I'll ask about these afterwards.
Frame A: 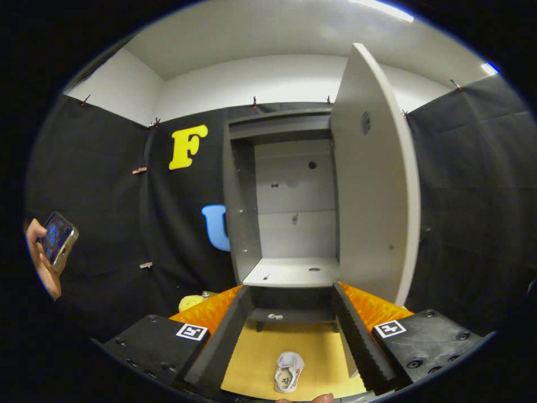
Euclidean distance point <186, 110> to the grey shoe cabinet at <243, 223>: 42.2 inches.
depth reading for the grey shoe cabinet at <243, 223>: 25.1 inches.
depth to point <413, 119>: 32.0 inches.
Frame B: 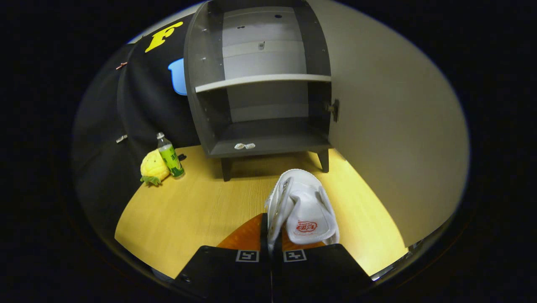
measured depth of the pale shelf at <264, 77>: 9.4 inches.
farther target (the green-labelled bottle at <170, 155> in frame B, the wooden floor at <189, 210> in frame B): The green-labelled bottle.
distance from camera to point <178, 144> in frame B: 26.5 inches.
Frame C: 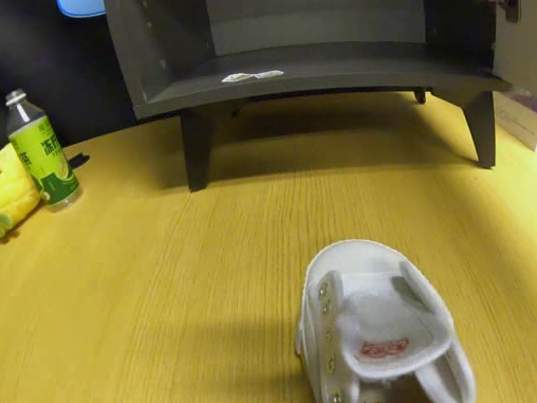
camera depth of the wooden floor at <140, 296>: 10.5 inches.
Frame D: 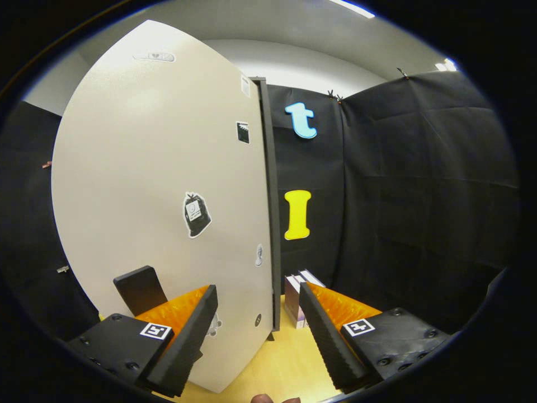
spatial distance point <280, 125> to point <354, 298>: 51.5 inches.
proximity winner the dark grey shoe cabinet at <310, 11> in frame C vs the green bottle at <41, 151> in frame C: The green bottle.
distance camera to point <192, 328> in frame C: 9.1 inches.
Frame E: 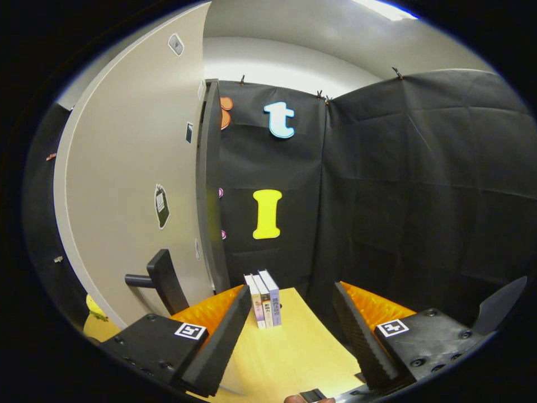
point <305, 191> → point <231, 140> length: 20.8 inches.
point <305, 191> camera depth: 41.0 inches.
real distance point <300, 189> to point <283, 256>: 18.4 inches.
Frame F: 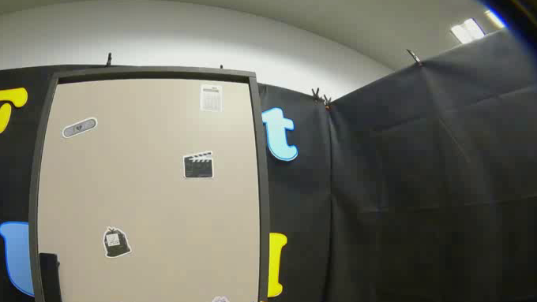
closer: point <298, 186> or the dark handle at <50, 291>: The dark handle at <50, 291>.
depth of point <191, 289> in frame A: 38.6 inches.
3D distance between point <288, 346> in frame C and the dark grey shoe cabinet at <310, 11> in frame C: 21.0 inches.
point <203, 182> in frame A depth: 39.0 inches.
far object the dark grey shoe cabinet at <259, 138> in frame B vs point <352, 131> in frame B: The dark grey shoe cabinet at <259, 138> in frame B.
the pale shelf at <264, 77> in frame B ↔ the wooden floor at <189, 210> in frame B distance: 17.1 inches.
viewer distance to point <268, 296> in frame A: 27.4 inches.
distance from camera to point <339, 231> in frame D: 42.5 inches.
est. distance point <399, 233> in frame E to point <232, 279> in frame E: 35.9 inches.
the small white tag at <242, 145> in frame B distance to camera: 14.5 inches.
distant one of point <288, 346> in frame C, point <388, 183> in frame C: Point <388, 183> in frame C.
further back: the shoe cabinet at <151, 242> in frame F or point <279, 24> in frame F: Point <279, 24> in frame F.
